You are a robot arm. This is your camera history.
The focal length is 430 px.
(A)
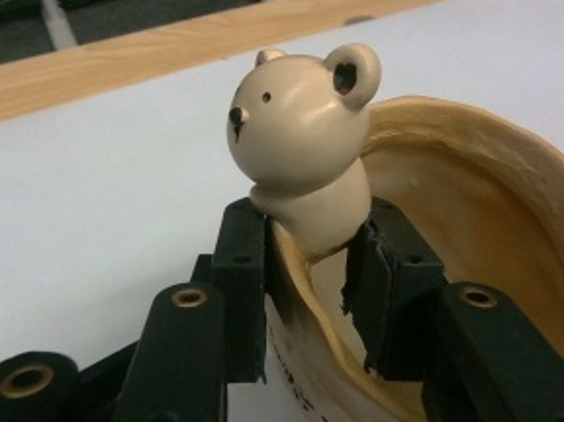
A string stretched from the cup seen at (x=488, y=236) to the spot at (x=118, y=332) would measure 15.3 cm.
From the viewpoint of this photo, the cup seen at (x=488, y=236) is 15.4 cm away.
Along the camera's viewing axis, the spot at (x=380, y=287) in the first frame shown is 8.1 cm out.
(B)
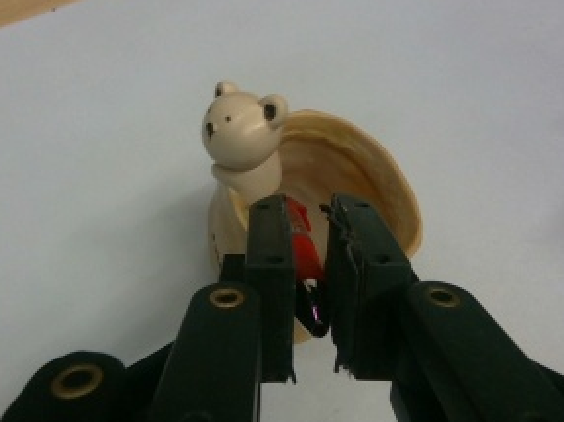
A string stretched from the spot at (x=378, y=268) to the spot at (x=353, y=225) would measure 1.6 cm.
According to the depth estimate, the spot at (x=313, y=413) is 18.8 cm from the camera.
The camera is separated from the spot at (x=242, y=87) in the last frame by 27.8 cm.
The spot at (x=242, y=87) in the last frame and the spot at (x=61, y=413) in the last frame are 25.0 cm apart.
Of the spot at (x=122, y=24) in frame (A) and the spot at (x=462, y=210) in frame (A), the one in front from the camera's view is the spot at (x=462, y=210) in frame (A).
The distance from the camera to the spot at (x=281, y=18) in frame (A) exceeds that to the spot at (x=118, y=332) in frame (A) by 21.1 cm.
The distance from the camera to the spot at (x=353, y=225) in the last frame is 9.2 cm.
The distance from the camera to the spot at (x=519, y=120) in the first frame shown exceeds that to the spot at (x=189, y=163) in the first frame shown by 4.7 cm.
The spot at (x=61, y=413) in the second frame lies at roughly 5.2 cm from the camera.
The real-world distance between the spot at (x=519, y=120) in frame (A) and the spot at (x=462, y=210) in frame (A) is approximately 17.5 cm.
